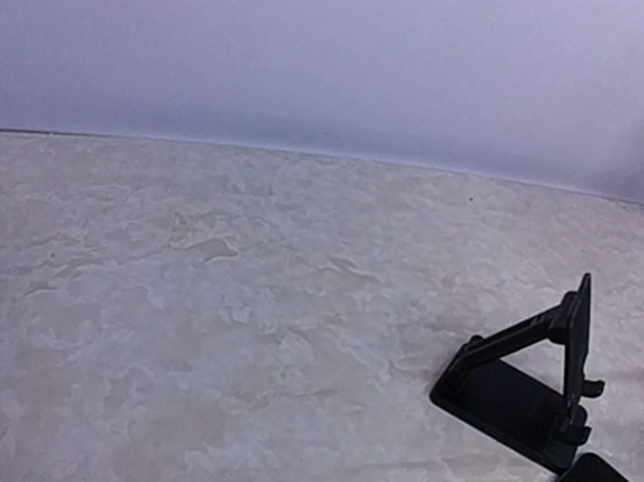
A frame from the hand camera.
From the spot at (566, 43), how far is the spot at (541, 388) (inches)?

~17.8 inches

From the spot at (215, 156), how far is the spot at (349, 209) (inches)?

~6.3 inches

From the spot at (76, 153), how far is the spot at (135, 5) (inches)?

~6.6 inches

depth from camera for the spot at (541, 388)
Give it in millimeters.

~395 millimeters

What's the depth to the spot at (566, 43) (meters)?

~0.623 meters

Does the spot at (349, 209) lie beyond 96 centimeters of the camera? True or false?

False

